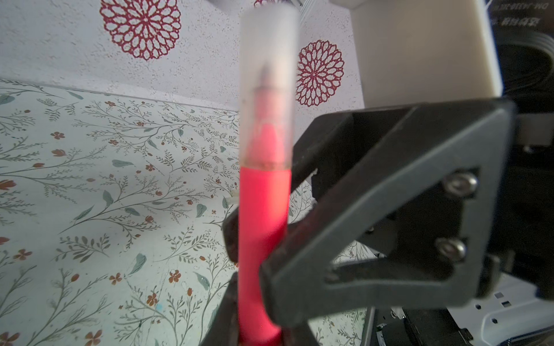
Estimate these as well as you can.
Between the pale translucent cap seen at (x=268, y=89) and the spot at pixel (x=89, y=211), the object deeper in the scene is the spot at pixel (x=89, y=211).
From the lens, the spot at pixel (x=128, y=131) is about 41.4 cm away.
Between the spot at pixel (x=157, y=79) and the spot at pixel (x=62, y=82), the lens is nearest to the spot at pixel (x=62, y=82).
